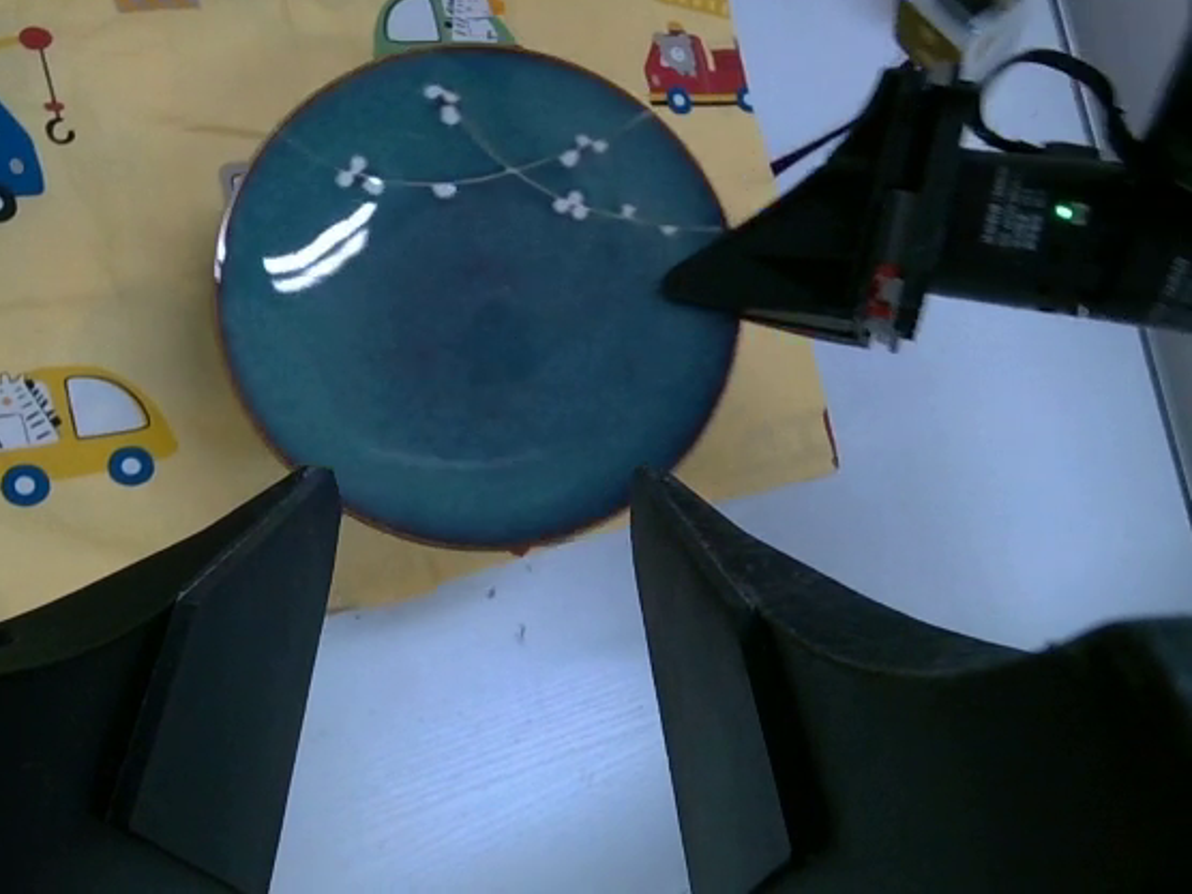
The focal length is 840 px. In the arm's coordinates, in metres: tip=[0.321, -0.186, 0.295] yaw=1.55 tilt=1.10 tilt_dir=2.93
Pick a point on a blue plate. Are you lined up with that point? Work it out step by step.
Blue plate: pixel (474, 352)
Going straight down, the gripper lands at: (298, 520)
Offset right in the image: about 0.058 m
Offset up in the image: about 0.066 m
Image right, in the arm's axes = (cos(yaw), sin(yaw)) = (cos(1.55), sin(1.55)) = (0.021, 1.000)
Image up, in the arm's axes = (-sin(yaw), cos(yaw)) = (-1.000, 0.021)
Move = offset right * image right + offset up * image up = 0.058 * (0.021, 1.000) + 0.066 * (-1.000, 0.021) = (-0.065, 0.059) m
Goal = tip + move = (0.321, -0.186) + (-0.065, 0.059) = (0.256, -0.127) m
Distance to move = sqrt((-0.065)^2 + 0.059^2) = 0.088 m
Lined up (within 0.02 m)? 0.088 >= 0.02, so no
